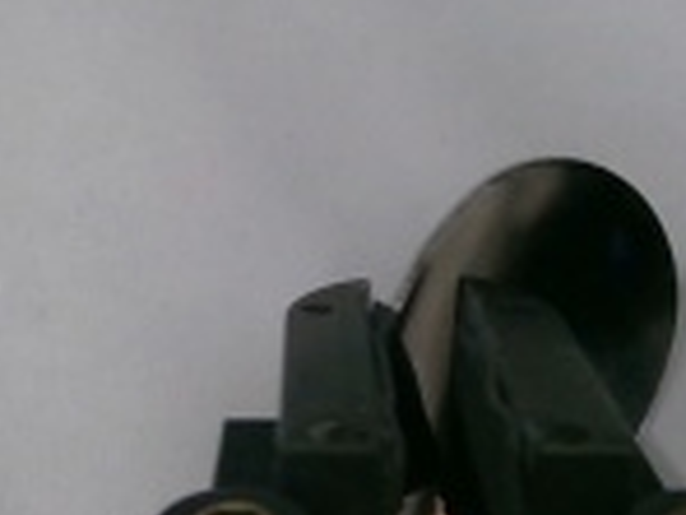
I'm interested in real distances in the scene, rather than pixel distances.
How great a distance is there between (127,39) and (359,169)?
1.50 inches

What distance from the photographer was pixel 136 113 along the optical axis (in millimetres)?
135

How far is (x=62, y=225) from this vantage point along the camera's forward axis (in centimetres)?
12.9

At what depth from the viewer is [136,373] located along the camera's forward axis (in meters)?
0.121

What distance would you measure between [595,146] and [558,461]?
0.072 meters

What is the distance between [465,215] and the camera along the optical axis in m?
0.103

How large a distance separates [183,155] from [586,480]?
79 mm

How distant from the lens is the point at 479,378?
0.275ft

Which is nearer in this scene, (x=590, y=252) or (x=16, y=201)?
(x=590, y=252)

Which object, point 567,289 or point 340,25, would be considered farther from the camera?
point 340,25

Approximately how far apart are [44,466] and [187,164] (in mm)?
42

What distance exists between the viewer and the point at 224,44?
0.140m

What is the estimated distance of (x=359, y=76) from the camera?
13.7 centimetres

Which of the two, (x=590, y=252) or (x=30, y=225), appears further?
(x=30, y=225)

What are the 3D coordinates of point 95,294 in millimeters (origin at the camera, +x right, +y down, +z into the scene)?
(-31, 5, 125)

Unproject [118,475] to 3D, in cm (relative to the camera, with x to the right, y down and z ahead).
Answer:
(-2.6, 2.5, 11.6)

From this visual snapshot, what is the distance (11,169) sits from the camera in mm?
132

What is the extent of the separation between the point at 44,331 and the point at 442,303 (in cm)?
5.3

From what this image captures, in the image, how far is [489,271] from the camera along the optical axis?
98 mm

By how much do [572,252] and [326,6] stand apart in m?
0.061

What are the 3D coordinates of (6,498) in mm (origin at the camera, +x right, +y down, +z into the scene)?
(-39, 28, 115)
